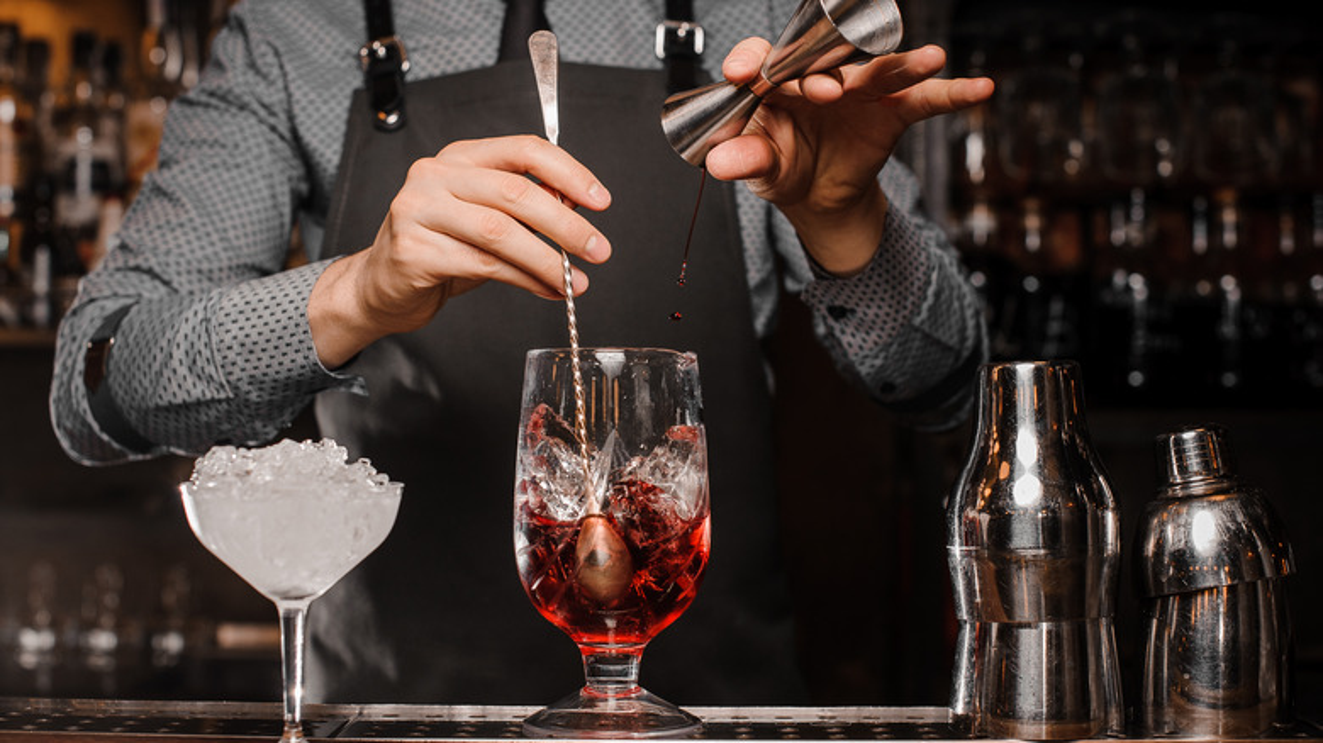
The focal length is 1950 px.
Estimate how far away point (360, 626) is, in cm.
143.1
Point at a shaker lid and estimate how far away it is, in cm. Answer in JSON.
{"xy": [1206, 521], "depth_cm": 98.3}
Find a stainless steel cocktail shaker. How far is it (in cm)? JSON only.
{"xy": [1035, 562], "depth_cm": 97.0}
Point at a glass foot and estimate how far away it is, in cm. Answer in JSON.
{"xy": [611, 718], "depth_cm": 97.5}
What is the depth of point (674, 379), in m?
1.033
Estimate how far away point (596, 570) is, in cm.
98.7
